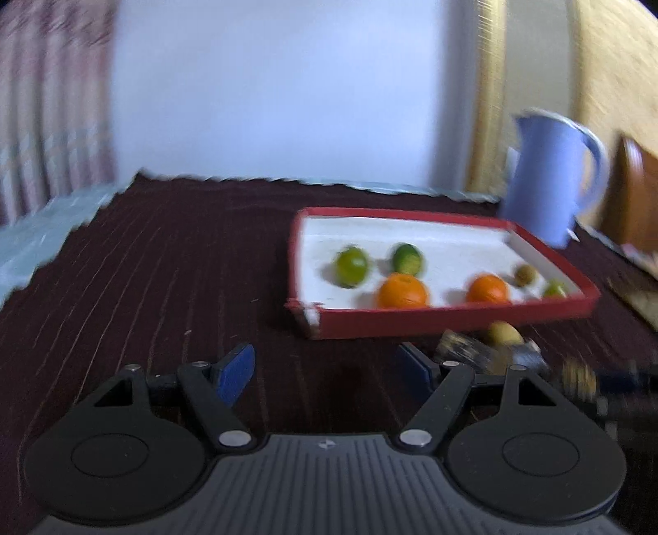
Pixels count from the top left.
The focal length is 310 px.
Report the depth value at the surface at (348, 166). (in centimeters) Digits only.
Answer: 90.8
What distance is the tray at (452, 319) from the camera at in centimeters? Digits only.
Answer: 21.8
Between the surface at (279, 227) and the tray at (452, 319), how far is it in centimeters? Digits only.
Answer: 25.9
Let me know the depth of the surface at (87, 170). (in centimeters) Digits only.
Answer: 83.7
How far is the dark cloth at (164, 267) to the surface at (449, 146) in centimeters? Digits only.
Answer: 87.0
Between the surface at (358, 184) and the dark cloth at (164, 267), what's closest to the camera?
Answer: dark cloth at (164, 267)
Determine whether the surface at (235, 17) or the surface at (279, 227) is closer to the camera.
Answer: surface at (279, 227)
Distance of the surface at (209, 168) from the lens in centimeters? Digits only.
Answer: 93.1
